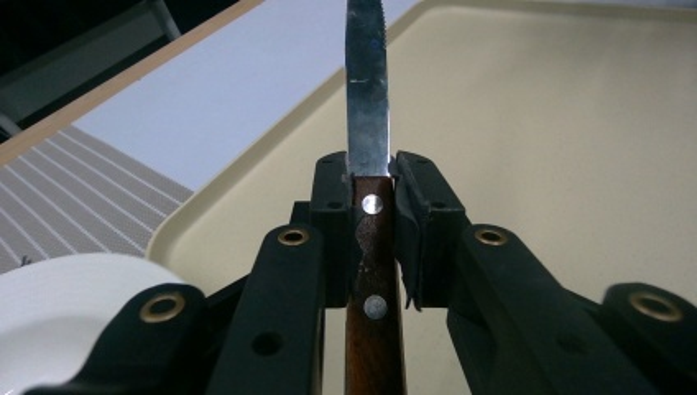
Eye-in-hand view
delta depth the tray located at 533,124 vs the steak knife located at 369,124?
roughly 5.2 inches
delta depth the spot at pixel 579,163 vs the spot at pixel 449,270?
roughly 4.9 inches
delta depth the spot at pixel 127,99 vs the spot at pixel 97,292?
roughly 7.5 inches
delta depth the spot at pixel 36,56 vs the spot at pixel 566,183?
roughly 43.6 inches
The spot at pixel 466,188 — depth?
roughly 8.2 inches
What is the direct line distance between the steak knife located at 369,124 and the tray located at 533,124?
roughly 7.0 inches
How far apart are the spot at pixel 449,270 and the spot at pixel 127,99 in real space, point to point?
roughly 15.2 inches
